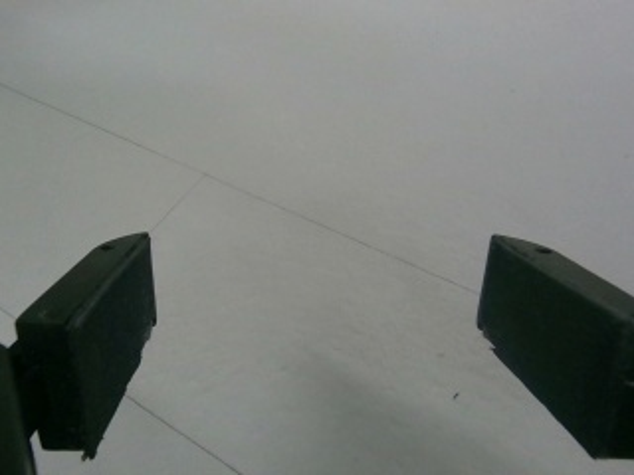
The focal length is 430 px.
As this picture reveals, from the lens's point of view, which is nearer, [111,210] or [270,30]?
[111,210]

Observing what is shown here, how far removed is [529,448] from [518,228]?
8.9 centimetres

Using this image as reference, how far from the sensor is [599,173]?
0.217 m

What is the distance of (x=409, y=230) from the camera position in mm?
184

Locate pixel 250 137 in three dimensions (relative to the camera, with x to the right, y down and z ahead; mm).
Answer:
(-33, -49, 211)

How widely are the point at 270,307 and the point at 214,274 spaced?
0.026 m

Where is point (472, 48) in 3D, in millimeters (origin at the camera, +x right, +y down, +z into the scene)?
(96, -118, 277)

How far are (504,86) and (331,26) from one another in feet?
0.369

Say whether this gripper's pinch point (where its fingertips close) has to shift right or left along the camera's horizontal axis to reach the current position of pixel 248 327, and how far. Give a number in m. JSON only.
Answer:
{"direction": "left", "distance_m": 0.023}

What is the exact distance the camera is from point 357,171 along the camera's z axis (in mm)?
202

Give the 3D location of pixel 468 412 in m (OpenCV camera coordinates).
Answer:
(0.048, 0.056, 0.142)

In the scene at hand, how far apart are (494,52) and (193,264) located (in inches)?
9.05

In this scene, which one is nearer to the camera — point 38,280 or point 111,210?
point 38,280

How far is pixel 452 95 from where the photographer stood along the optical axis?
245mm

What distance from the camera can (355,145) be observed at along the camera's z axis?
0.698 feet

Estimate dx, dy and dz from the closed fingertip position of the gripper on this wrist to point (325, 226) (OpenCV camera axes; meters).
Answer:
(0.005, -0.011, 0.069)

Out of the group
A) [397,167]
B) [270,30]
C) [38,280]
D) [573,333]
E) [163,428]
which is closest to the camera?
[573,333]

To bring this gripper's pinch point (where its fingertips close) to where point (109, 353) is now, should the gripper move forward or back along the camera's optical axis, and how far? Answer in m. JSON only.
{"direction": "back", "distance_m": 0.038}

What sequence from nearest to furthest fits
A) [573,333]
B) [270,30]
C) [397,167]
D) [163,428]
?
1. [573,333]
2. [163,428]
3. [397,167]
4. [270,30]

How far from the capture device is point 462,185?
0.203m

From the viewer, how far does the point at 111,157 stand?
19.5cm

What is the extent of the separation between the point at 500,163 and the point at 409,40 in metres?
0.113

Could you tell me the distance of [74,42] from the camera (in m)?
0.252

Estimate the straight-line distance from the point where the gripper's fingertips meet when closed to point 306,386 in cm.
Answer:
5.1

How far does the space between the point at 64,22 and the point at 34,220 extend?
6.73 inches

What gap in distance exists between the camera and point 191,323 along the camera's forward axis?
0.493 feet
